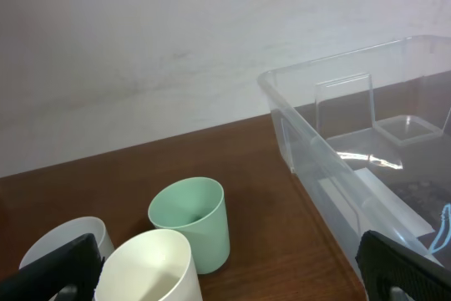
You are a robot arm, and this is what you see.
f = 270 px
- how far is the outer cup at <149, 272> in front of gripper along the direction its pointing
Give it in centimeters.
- About 10.7 centimeters, forward only.
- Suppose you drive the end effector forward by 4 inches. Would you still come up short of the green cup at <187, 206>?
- yes
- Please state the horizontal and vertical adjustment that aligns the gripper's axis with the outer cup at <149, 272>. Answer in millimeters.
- To line the gripper up with the outer cup at <149, 272> in its own frame, it should move 77 millimeters left and 142 millimeters down.
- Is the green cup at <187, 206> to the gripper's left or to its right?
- Left, I think.
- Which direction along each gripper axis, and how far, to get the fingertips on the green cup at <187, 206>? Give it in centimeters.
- The gripper should go 5.2 centimeters left, 12.6 centimeters down and 18.8 centimeters forward.
